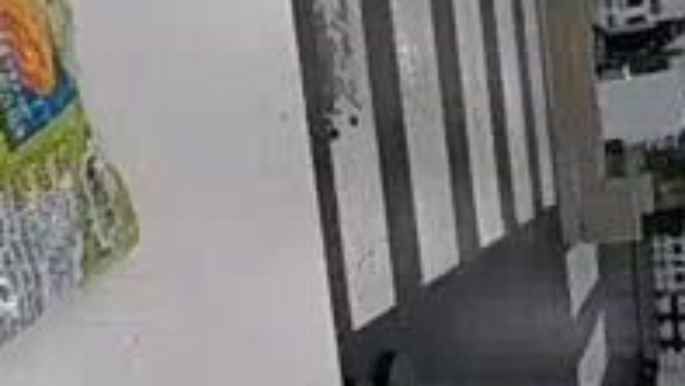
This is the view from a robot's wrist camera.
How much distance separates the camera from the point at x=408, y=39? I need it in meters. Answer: I'd say 3.245 m.
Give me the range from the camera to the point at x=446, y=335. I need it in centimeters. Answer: About 336.9 cm.
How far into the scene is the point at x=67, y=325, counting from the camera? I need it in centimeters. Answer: The depth is 30.4 cm.
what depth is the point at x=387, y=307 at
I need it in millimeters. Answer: It's 2758 mm away.
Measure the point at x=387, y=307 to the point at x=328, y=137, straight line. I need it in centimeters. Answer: 70.7 cm or so.
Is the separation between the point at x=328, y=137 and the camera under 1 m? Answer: No
